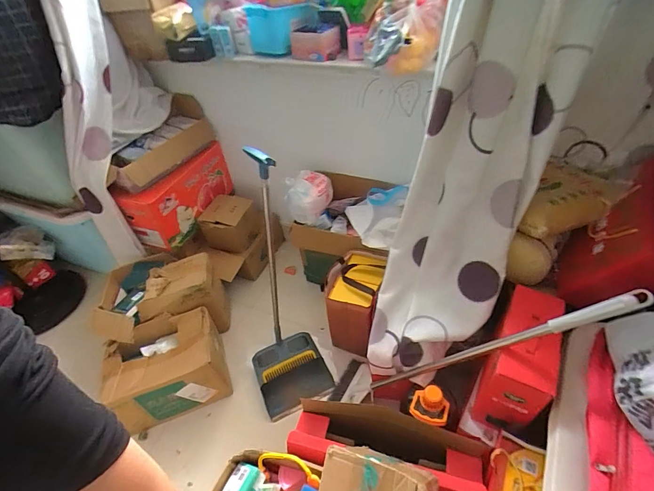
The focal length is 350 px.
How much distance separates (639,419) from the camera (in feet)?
1.806

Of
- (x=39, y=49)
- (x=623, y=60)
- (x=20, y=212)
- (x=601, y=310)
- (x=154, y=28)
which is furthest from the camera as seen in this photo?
(x=20, y=212)

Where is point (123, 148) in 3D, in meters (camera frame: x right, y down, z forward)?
(-0.754, -0.359, 1.300)

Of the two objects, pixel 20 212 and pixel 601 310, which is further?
pixel 20 212

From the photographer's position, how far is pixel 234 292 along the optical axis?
1.467 meters

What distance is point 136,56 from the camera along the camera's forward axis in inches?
50.48

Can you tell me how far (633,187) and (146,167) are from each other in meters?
1.493

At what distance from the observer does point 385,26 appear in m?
0.876

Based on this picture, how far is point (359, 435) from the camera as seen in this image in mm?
856

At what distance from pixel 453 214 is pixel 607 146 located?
0.443 metres

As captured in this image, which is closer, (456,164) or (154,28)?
(456,164)

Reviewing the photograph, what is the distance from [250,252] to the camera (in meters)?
1.428

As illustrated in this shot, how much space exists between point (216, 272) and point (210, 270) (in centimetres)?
14.9

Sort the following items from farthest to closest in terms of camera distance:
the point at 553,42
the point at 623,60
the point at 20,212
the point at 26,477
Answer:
1. the point at 20,212
2. the point at 623,60
3. the point at 553,42
4. the point at 26,477

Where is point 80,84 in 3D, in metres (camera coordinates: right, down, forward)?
(-0.749, -0.489, 1.065)

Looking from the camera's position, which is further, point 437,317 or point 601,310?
point 437,317

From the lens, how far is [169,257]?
133.4cm

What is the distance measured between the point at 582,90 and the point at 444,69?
0.392 metres

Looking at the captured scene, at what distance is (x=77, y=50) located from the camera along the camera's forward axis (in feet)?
3.377

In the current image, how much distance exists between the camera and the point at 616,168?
0.918 meters

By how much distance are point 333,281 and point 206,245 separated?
60.3 centimetres

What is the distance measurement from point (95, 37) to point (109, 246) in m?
0.715

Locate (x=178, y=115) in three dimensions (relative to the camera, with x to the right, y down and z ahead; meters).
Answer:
(-0.607, -0.530, 1.433)
